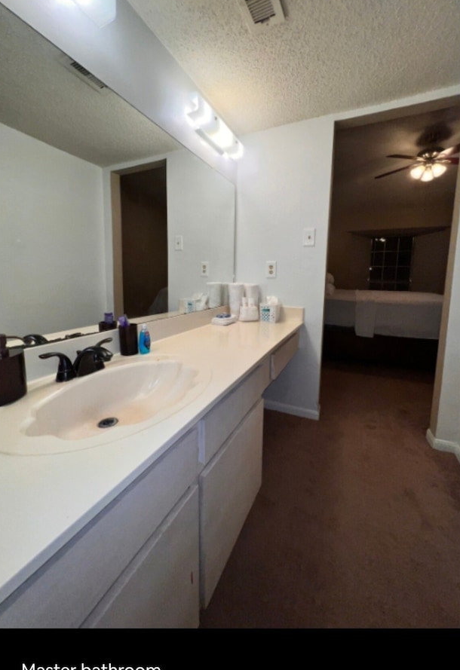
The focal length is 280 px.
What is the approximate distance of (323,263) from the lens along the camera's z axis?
6.23ft

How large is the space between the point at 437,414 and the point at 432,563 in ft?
3.17

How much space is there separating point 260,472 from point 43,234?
1.27 meters

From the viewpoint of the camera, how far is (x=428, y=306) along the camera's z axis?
299cm

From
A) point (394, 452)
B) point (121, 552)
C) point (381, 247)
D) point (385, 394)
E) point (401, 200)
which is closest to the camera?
point (121, 552)

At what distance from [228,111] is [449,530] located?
2473 millimetres

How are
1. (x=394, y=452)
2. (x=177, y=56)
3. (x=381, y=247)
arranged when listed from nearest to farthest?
1. (x=177, y=56)
2. (x=394, y=452)
3. (x=381, y=247)

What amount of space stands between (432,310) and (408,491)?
225 centimetres

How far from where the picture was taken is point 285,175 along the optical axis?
1938 millimetres

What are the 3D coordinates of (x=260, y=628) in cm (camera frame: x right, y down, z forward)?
(9, 88, 83)

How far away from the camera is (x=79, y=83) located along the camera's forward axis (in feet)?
3.18

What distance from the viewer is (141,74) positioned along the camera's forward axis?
3.94 ft

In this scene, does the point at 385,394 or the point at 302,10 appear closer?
the point at 302,10

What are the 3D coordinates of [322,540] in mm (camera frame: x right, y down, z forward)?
(376, 840, 1129)

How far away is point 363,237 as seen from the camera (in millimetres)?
5292

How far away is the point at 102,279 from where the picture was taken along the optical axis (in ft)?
3.53

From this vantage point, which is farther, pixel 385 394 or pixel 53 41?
pixel 385 394

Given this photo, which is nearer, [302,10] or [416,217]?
[302,10]

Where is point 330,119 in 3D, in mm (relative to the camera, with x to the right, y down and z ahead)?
(630, -1348, 1783)

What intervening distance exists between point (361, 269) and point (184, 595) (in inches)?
226

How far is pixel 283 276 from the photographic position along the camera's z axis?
6.64ft

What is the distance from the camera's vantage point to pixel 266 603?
0.90m

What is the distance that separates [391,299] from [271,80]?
2.62 m
